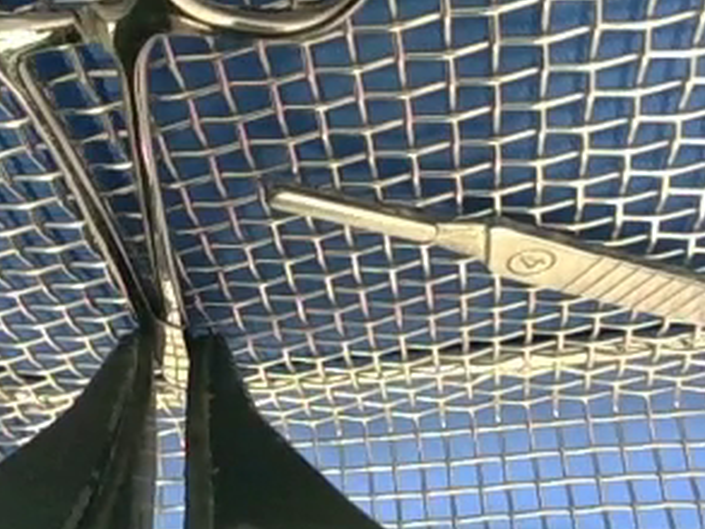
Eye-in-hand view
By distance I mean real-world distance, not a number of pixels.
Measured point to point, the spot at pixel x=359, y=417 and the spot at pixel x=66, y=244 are 68 millimetres apart.
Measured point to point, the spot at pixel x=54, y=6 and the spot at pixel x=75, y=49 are 7 millimetres apart.
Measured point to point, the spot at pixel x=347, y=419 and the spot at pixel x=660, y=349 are 54 millimetres apart.
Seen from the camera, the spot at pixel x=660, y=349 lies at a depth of 164 millimetres.
